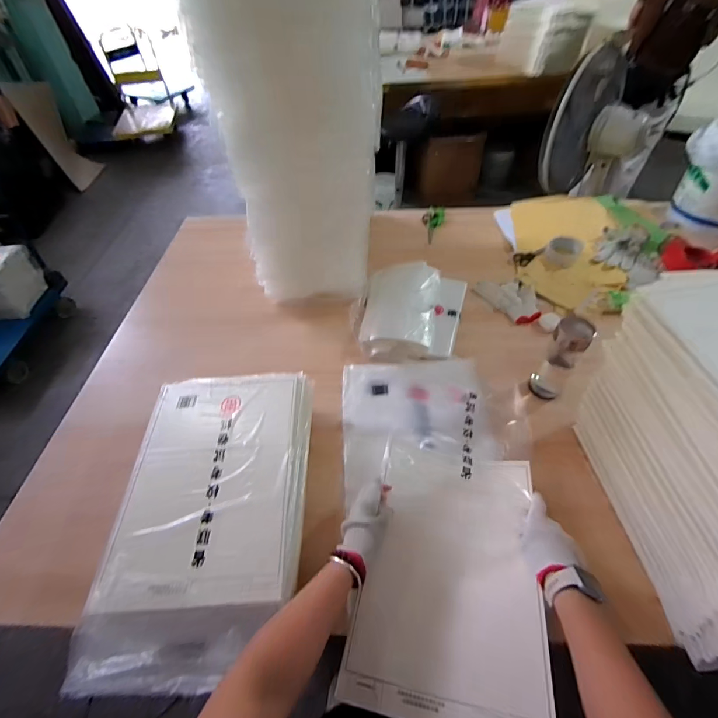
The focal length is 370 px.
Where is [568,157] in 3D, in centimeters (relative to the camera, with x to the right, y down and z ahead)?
(71.9, -69.2, 126.8)

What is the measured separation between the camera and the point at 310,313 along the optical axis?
1020 millimetres

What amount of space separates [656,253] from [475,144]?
5.856 feet

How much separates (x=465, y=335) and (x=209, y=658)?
2.507 feet

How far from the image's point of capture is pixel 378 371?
33.68 inches

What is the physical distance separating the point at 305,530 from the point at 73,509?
50.9cm

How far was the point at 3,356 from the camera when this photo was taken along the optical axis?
2030mm

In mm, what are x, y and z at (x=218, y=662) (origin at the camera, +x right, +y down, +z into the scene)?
(-178, 383, 471)

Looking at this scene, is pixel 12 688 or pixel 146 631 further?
pixel 12 688

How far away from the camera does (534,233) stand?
131.5 centimetres

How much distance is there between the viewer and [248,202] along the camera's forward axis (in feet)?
2.675

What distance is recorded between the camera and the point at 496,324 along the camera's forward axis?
0.928 meters

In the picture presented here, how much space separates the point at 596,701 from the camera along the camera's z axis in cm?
37.7

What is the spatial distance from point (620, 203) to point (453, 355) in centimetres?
87.4

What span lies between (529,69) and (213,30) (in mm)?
2277

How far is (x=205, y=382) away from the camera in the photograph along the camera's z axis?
2.487ft

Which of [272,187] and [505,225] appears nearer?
[272,187]

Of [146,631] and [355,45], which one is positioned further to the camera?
[355,45]

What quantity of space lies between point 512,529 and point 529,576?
0.067 m

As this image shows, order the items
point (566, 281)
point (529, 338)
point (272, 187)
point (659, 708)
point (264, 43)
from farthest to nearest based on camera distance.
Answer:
point (566, 281) → point (529, 338) → point (272, 187) → point (264, 43) → point (659, 708)

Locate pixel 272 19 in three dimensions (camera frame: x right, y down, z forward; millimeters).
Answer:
(-124, -490, 533)

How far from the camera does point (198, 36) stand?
0.538m

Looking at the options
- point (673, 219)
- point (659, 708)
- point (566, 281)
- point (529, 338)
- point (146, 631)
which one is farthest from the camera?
point (673, 219)
